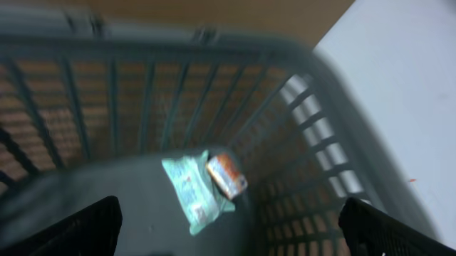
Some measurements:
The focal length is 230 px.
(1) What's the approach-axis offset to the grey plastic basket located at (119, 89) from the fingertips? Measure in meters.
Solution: 0.160
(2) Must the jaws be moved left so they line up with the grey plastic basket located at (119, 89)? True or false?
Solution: True
